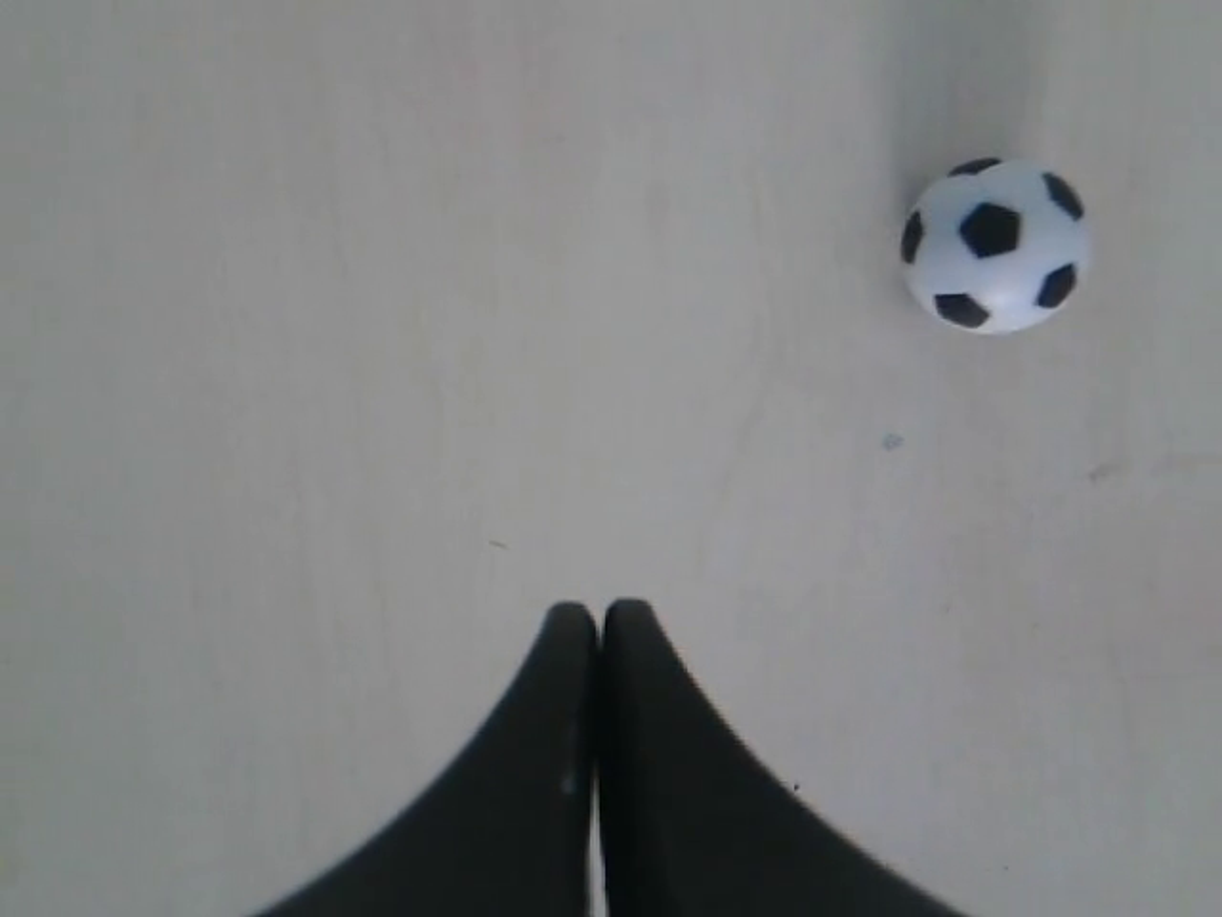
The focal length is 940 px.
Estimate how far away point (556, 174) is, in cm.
20.3
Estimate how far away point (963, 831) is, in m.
0.23
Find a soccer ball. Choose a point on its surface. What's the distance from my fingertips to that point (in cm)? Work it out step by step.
Where the fingertips would meet: pixel (604, 670), depth ≈ 12.0 cm
Soccer ball: pixel (995, 247), depth ≈ 18.0 cm
Ahead = object depth - fingertip depth = 18.0 - 12.0 = 6.0 cm
Right of the fingertips ≈ 7.4 cm
Down from the fingertips ≈ -6.5 cm
Distance = √(ahead² + right² + down²) = √(6.0² + 7.4² + (-6.5)²) = 11.5 cm
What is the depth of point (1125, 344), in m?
0.22
